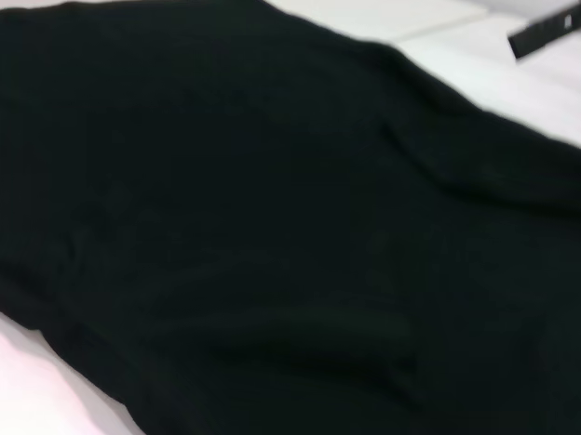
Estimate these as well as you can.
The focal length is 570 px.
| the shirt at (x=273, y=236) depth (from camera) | 0.345 metres |
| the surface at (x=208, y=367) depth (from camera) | 0.258 metres |
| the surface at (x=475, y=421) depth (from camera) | 0.252 metres |
